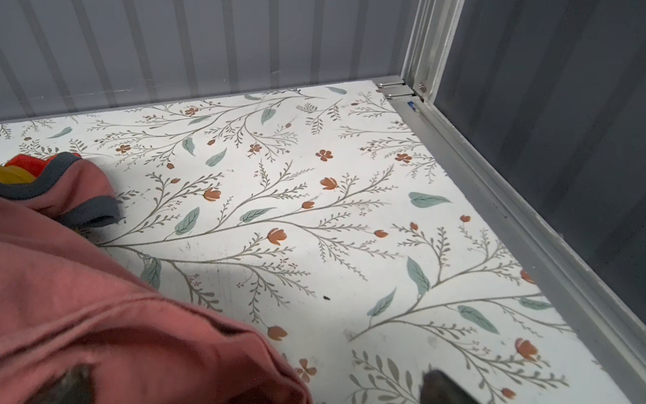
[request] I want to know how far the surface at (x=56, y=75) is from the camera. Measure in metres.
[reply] approx. 0.367 metres
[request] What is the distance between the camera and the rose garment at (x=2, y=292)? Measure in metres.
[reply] approx. 0.097 metres
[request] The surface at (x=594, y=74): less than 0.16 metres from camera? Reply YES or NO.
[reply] NO
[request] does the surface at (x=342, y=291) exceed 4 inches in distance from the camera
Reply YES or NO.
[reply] YES
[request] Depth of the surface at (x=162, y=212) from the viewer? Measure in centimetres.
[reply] approx. 26.8 centimetres
